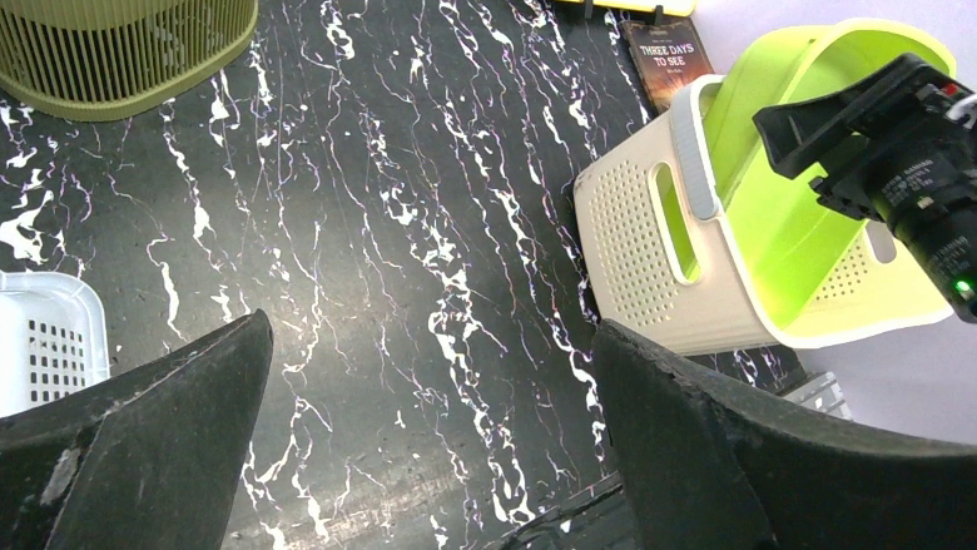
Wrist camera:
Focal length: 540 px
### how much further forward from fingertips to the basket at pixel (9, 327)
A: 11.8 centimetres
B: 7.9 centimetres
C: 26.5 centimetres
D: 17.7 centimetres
B

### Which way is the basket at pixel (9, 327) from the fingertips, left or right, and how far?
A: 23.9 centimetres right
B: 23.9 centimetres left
B

